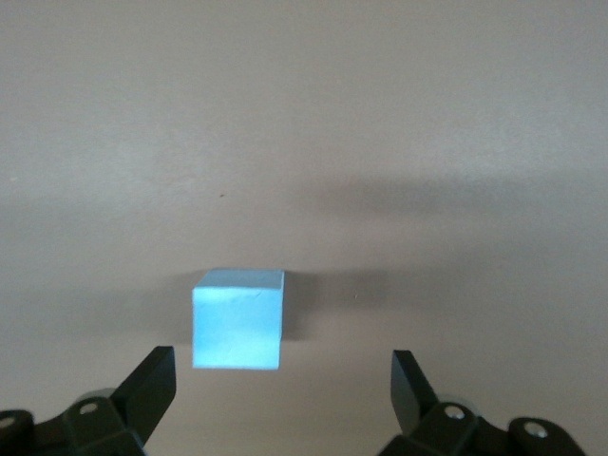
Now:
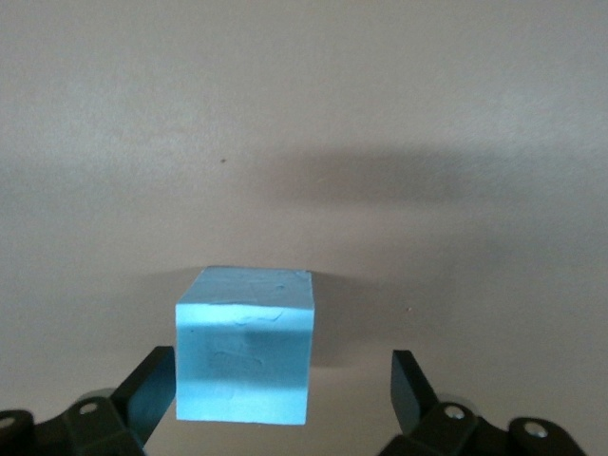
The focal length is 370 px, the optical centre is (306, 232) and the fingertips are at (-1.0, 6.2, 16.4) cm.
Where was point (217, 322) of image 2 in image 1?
[220, 299]
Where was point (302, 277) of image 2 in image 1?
[277, 274]
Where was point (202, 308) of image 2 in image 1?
[211, 290]
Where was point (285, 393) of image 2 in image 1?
[264, 346]
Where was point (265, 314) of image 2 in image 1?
[251, 293]
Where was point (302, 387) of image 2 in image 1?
[275, 341]
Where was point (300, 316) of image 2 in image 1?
[273, 293]
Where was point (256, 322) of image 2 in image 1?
[245, 298]
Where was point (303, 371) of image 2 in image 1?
[276, 331]
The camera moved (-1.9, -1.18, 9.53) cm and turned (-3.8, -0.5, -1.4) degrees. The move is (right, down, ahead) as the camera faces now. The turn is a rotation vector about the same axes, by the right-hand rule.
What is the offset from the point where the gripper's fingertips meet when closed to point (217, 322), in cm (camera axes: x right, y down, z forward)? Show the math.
Same point in image 1: (220, 299)
Lens distortion: small
With the camera's turn undone = (220, 299) rotated by (3.8, 0.5, 1.4) degrees = (223, 272)
Shift in y = 272 − 322 = -50 px
Pixels from centre = 272 − 232 = 40 px
Depth = (focal length × move down − pixels from centre × move ahead) ÷ shift = (370 × (-1.18) − 40 × 9.53) ÷ (-50) = (-436.6 − 381.2) ÷ (-50) = -817.8 ÷ (-50) = 16.4 cm
Right of the camera = (x − centre x) × depth ÷ focal length = (217 − 306) × 16.4 ÷ 370 = -3.9 cm
Down from the camera = (y − centre y) × depth ÷ focal length = (322 − 232) × 16.4 ÷ 370 = 4.0 cm
From the fingertips = (right, down, depth) − fingertips = (-3.9, 4.0, 16.4) − (-1.0, 6.2, 16.4) = (-2.9, -2.2, 0.0) cm
Between the fingers? no
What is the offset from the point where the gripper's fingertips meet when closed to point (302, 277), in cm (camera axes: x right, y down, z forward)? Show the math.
Same point in image 1: (277, 274)
Lens distortion: small
With the camera's turn undone = (277, 274) rotated by (3.8, 0.5, 1.4) degrees = (280, 249)
Shift in y = 249 − 277 = -28 px
Pixels from centre = 249 − 232 = 17 px
Depth = (focal length × move down − pixels from centre × move ahead) ÷ shift = (370 × (-1.18) − 17 × 9.53) ÷ (-28) = (-436.6 − 162.01) ÷ (-28) = -598.61 ÷ (-28) = 21.4 cm
Right of the camera = (x − centre x) × depth ÷ focal length = (302 − 306) × 21.4 ÷ 370 = -0.2 cm
Down from the camera = (y − centre y) × depth ÷ focal length = (277 − 232) × 21.4 ÷ 370 = 2.6 cm
From the fingertips = (right, down, depth) − fingertips = (-0.2, 2.6, 21.4) − (-1.0, 6.2, 16.4) = (0.8, -3.6, 5.0) cm
Between the fingers? no
